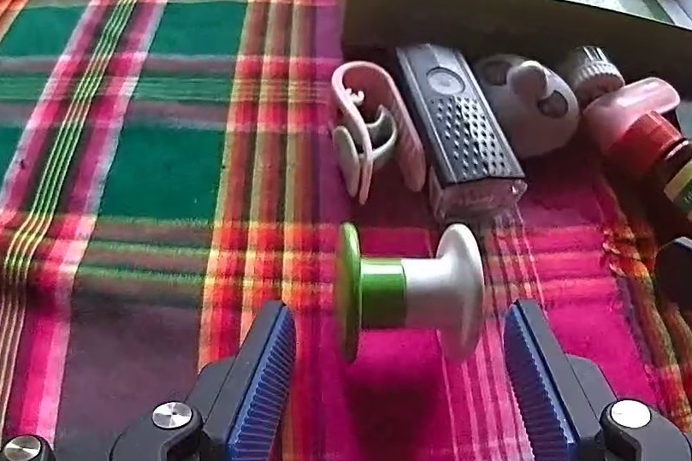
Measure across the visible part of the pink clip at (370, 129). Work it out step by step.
Real size ≈ 2.5 cm
Endpoints: (334, 139), (411, 119)
Apparent size = sqrt((411 - 334)^2 + (139 - 119)^2) = 80 px
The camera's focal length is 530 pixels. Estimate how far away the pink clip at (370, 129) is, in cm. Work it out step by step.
Distance from the camera = focal length * real size / apparent size = 530 * 2.5 / 80 = 16.6 cm
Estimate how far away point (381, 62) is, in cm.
20.6
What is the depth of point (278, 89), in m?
0.186
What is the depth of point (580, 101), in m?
0.194
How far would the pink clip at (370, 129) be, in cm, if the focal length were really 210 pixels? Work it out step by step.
Distance from the camera = focal length * real size / apparent size = 210 * 2.5 / 80 = 6.6 cm
